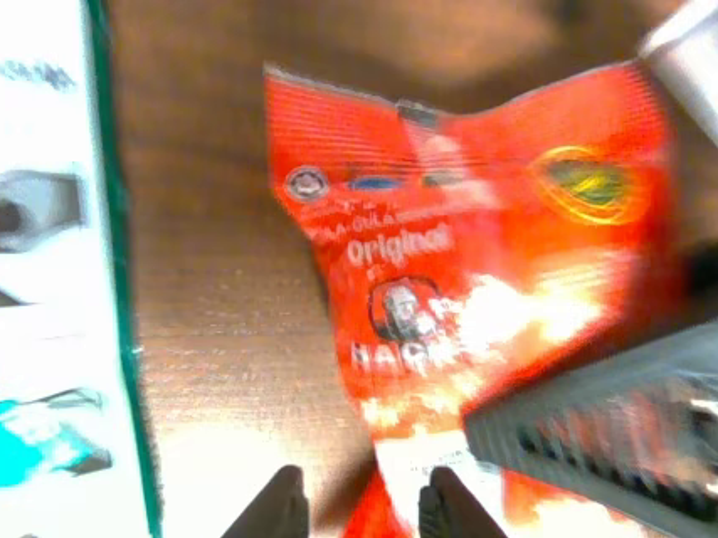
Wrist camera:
the wider red snack pouch located at (483, 217) lateral offset (cm): 3.5 to the right
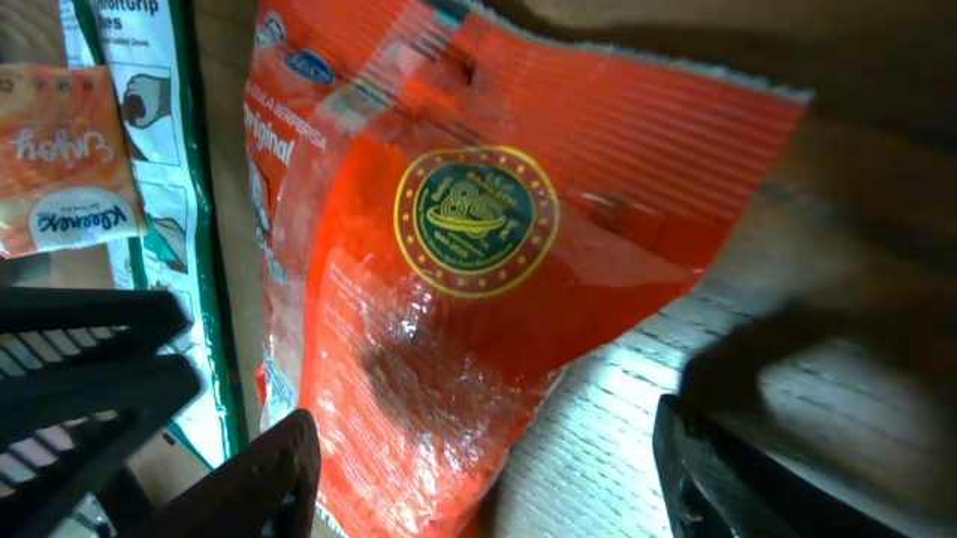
the packet located at (71, 206) lateral offset (cm): 16.8 to the left
